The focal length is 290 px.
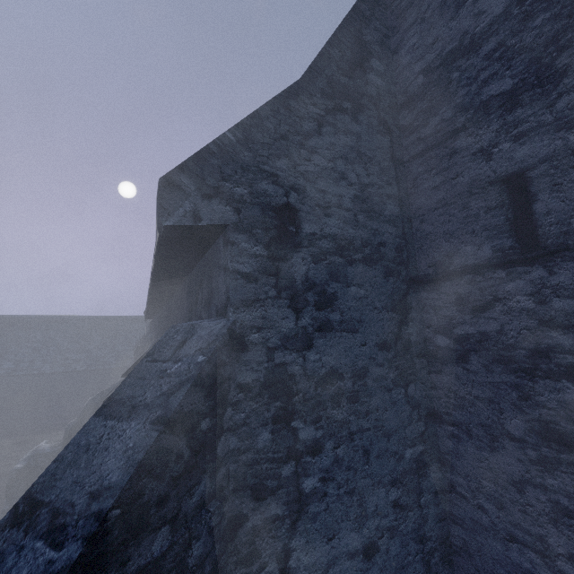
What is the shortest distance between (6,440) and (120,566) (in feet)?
80.7

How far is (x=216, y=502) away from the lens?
206cm

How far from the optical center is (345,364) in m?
2.85

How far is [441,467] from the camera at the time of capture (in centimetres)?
320

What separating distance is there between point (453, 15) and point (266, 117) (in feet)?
8.39

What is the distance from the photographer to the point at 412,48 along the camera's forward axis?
378 cm

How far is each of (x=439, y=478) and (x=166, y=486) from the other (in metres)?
2.97

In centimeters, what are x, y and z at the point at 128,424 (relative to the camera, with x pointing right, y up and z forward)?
(-96, -84, 174)

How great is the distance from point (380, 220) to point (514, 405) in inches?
88.8

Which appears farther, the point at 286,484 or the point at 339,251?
the point at 339,251

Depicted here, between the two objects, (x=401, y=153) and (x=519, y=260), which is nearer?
(x=519, y=260)

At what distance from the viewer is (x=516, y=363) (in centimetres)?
261

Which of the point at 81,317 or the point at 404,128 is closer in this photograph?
the point at 404,128

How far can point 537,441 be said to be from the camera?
8.04 ft

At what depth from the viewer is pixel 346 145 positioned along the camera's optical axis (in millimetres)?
3355

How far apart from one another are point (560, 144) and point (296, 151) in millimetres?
2277

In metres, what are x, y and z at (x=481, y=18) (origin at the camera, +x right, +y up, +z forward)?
(2.03, 2.81, 3.00)

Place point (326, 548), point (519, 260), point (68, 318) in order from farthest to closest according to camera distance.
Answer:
point (68, 318) → point (519, 260) → point (326, 548)

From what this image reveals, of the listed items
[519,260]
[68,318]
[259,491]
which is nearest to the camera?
[259,491]

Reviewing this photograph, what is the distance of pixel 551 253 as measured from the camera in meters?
2.42

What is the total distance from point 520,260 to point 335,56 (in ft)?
10.3

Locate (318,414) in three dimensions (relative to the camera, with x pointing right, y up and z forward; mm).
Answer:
(291, -1169, 2625)

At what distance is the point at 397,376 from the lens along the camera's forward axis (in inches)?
124
